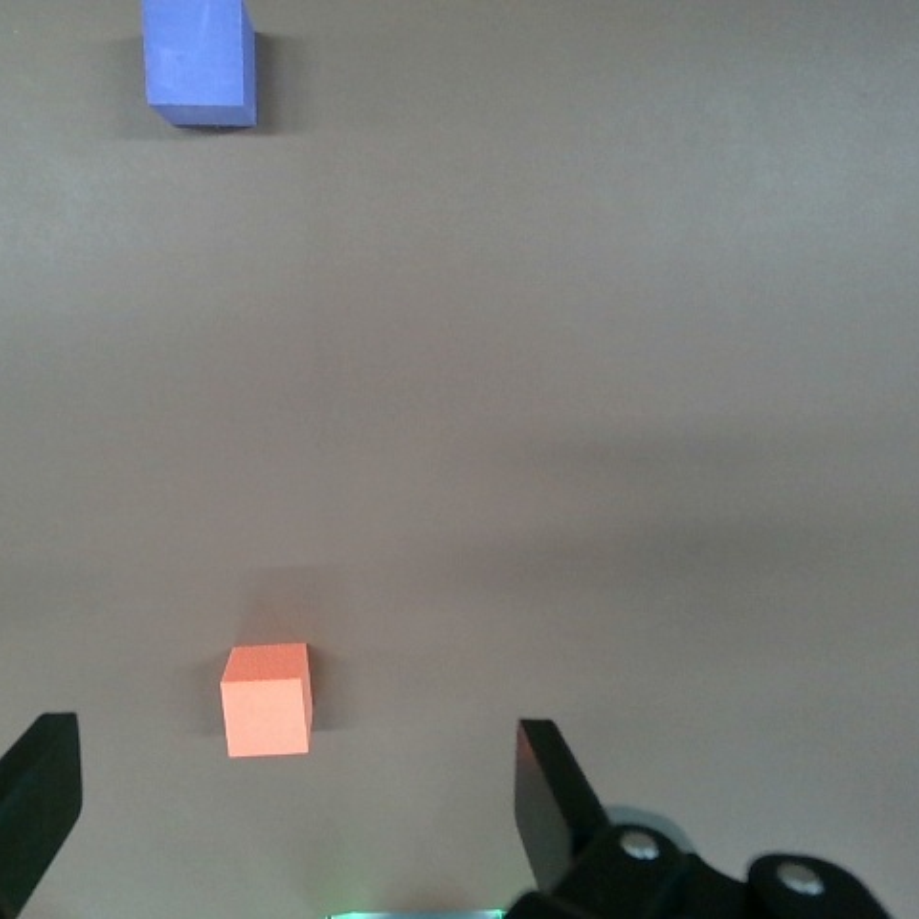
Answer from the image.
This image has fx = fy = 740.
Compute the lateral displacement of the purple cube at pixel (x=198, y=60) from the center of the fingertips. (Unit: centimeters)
Maybe 7.9 cm to the left.
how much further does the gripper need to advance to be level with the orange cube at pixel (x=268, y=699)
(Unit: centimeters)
Roughly 36.7 cm ahead of the tips.
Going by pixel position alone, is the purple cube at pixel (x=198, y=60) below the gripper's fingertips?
No.
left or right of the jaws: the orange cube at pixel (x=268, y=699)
Pretty sure it's left.
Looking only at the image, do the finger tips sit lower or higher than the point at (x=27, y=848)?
The finger tips are higher in the image.
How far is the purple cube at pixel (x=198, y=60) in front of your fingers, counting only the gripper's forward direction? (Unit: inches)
I'd say 12.2 in.
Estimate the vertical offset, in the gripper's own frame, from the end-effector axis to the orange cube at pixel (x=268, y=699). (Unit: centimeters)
Move 15.9 cm down.
